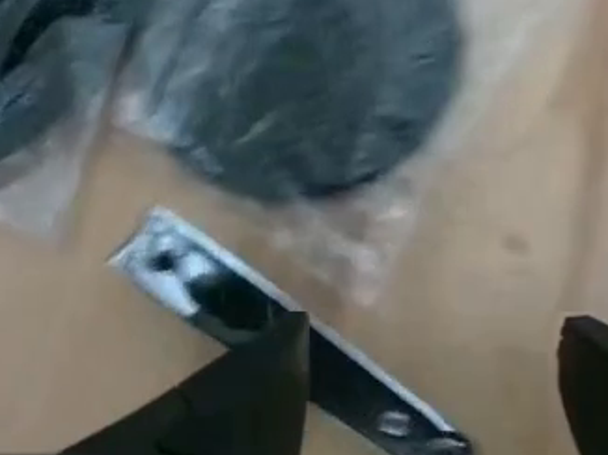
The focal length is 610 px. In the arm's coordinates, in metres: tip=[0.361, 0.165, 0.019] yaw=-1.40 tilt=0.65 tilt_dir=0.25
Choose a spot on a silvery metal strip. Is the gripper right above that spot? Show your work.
Silvery metal strip: pixel (357, 398)
Where the gripper would land: (427, 346)
Error right in the image ≈ -0.015 m
Error up in the image ≈ -0.011 m
Image right, in the arm's axes = (cos(yaw), sin(yaw)) = (cos(-1.40), sin(-1.40)) = (0.170, -0.985)
Image up, in the arm's axes = (-sin(yaw), cos(yaw)) = (0.985, 0.170)
Move = error right × image right + error up × image up = -0.015 × (0.170, -0.985) + (-0.011) × (0.985, 0.170) = (-0.013, 0.013) m
Target = tip + move = (0.361, 0.165) + (-0.013, 0.013) = (0.348, 0.178) m
Length of the move = √((-0.013)² + 0.013²) = 0.018 m
Lined up (within 0.02 m)? 0.018 < 0.02, so yes
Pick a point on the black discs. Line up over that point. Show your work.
Black discs: pixel (276, 32)
Where the gripper would land: (427, 346)
Error right in the image ≈ -0.033 m
Error up in the image ≈ 0.070 m
Image right, in the arm's axes = (cos(yaw), sin(yaw)) = (cos(-1.40), sin(-1.40)) = (0.170, -0.985)
Image up, in the arm's axes = (-sin(yaw), cos(yaw)) = (0.985, 0.170)
Move = error right × image right + error up × image up = -0.033 × (0.170, -0.985) + 0.070 × (0.985, 0.170) = (0.063, 0.044) m
Target = tip + move = (0.361, 0.165) + (0.063, 0.044) = (0.424, 0.209) m
Length of the move = √(0.063² + 0.044²) = 0.077 m
Lined up before the move (within 0.02 m)? 0.077 ≥ 0.02, so no
